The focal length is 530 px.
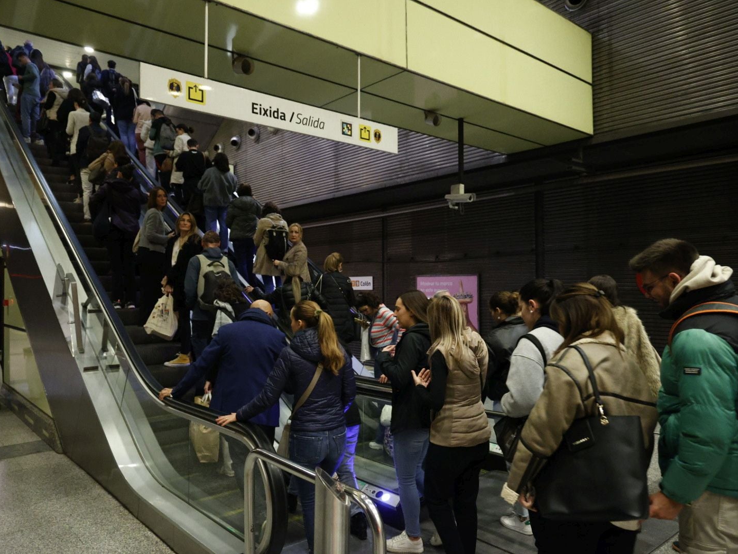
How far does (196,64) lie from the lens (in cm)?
510

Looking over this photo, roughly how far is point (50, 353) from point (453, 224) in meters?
6.42

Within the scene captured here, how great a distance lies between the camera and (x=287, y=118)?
3894 mm

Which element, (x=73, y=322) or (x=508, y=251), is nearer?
(x=73, y=322)

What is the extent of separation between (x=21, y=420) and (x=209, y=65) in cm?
520

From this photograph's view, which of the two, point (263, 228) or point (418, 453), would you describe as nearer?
point (418, 453)

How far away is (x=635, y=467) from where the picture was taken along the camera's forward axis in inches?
69.0

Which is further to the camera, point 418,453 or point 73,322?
point 73,322

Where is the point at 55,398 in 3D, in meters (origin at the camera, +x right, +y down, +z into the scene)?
(-3.22, 1.25, 5.33)

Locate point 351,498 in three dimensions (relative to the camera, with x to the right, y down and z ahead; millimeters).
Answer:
(-68, 850, 2024)

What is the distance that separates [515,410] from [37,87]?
908 centimetres

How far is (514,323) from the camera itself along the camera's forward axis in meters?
3.30

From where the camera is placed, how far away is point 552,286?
111 inches

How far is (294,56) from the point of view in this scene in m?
4.90

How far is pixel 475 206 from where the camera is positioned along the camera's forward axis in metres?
8.99

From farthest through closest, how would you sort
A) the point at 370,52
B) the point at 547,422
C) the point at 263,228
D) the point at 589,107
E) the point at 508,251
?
the point at 508,251 → the point at 589,107 → the point at 263,228 → the point at 370,52 → the point at 547,422

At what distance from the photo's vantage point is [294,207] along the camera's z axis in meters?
11.8

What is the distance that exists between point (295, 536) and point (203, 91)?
305 centimetres

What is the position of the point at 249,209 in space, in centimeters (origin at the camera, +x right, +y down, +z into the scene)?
(-142, -80, 624)

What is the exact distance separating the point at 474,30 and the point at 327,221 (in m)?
6.36

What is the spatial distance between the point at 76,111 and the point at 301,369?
660 centimetres

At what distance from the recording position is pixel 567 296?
2063mm

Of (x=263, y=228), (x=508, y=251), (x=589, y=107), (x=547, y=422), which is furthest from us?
(x=508, y=251)
